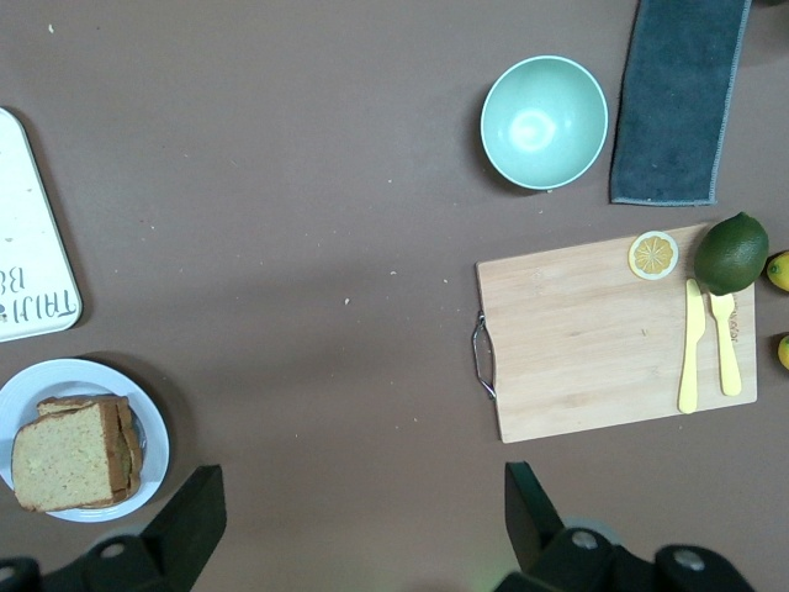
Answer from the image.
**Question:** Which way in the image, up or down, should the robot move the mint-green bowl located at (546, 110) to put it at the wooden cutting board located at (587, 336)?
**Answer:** Down.

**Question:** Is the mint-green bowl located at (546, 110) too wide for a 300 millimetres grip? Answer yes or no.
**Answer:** No.

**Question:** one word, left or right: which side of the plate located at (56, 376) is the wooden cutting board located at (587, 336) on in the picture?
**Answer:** Right.

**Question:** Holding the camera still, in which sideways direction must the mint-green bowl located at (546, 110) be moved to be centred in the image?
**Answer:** Left.

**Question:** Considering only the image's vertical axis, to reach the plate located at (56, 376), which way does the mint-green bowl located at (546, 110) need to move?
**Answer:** Down.

